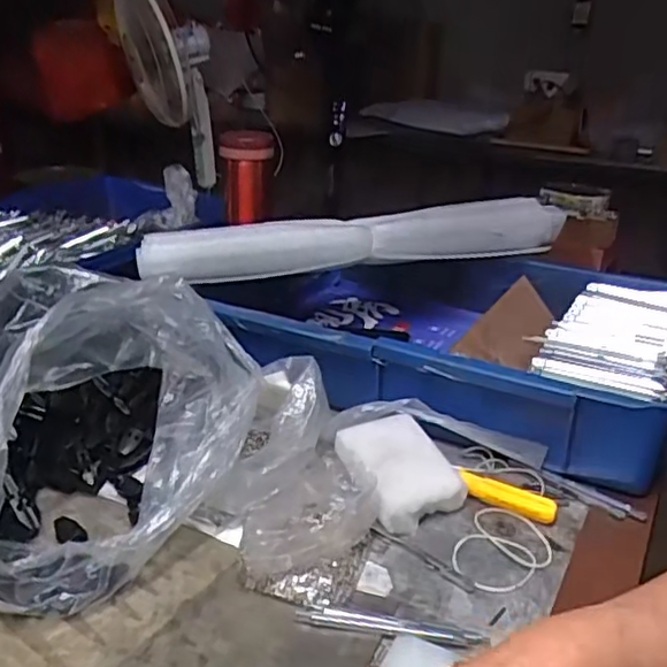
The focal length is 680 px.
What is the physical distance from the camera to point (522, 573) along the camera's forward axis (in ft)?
1.296

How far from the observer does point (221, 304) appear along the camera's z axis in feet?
1.876

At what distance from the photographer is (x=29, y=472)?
0.452m

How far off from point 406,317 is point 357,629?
42.2cm

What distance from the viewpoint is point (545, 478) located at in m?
0.474

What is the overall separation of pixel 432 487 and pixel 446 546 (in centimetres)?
3.9

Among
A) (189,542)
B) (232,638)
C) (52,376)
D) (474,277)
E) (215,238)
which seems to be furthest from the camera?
(474,277)

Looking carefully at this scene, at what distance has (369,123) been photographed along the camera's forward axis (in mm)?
1868

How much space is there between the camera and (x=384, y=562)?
406mm

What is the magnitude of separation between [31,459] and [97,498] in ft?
0.170

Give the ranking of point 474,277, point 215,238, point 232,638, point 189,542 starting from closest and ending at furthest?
point 232,638, point 189,542, point 215,238, point 474,277

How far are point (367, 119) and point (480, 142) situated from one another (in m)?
0.313

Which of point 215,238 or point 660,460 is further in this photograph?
point 215,238

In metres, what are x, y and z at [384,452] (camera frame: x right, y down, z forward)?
(0.034, 0.080, 0.456)

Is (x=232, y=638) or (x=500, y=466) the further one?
(x=500, y=466)

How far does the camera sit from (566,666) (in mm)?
229

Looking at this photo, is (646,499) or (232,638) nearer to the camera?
(232,638)

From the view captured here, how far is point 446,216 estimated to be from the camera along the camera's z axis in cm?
66.3

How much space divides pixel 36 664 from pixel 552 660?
0.251m

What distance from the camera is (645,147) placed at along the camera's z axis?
63.50 inches

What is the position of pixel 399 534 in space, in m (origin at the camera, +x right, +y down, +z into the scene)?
(0.041, 0.125, 0.424)

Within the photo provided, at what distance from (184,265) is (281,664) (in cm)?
36.1

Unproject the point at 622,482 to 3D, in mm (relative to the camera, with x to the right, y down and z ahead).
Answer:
(199, 102, 464)
